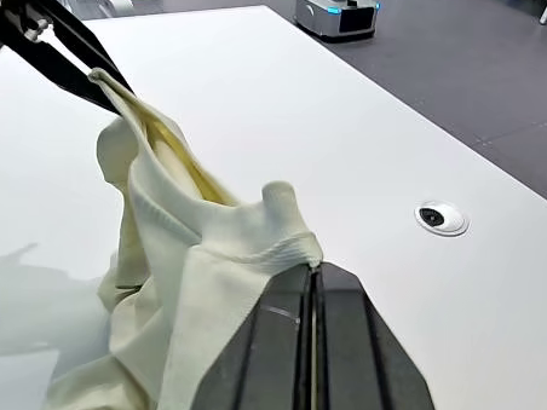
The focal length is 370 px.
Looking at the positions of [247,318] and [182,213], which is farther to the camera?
[182,213]

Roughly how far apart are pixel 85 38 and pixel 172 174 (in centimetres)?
12.6

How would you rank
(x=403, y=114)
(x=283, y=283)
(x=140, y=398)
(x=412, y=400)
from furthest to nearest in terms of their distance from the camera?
(x=403, y=114) → (x=140, y=398) → (x=283, y=283) → (x=412, y=400)

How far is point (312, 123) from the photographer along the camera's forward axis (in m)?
0.552

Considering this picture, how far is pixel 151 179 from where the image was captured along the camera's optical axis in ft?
0.556

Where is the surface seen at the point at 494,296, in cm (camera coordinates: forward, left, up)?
(31.7, -20.7, -8.5)

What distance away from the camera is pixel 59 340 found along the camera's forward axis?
292mm

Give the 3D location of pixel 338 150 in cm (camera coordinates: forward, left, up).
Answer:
(50.1, -8.8, 7.3)

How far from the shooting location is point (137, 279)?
0.908 feet

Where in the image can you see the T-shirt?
[161, 301]

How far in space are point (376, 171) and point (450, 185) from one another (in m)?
0.093

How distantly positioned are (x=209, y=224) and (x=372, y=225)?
0.908 feet

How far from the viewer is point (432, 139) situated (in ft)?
1.687

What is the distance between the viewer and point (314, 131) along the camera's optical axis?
1.767 ft

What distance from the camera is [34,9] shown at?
0.235 meters

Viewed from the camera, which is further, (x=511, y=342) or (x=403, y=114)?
(x=403, y=114)

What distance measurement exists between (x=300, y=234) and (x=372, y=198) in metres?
0.328

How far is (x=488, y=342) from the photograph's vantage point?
28.1 centimetres
